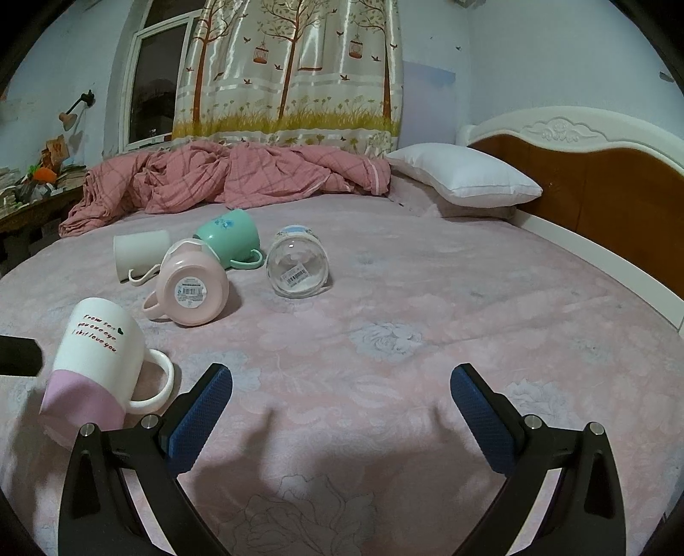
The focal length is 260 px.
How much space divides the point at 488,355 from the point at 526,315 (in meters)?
0.123

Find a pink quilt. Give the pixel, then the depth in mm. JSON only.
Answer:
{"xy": [230, 175], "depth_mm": 933}

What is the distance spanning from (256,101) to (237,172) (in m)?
0.462

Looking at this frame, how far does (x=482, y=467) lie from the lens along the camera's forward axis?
0.375ft

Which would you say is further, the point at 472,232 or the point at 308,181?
the point at 308,181

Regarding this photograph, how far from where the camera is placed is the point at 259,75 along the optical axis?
0.943m

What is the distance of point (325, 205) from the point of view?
0.862 meters

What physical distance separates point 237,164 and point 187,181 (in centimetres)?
22.0

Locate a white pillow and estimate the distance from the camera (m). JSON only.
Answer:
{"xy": [461, 173], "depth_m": 0.673}

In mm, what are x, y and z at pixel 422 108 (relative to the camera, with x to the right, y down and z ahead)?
(432, -969, 1121)

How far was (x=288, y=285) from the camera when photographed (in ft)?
1.031

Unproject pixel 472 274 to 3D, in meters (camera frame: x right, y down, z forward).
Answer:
(0.219, -0.024, 0.402)

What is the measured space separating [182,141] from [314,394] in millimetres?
1423

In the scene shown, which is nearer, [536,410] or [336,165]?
[536,410]

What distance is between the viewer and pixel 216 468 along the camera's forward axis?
0.369ft

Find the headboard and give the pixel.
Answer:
(598, 171)

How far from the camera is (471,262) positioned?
452 millimetres

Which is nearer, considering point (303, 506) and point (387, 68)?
point (303, 506)

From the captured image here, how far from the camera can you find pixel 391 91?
1.017 m

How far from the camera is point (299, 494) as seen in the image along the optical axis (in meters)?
0.105
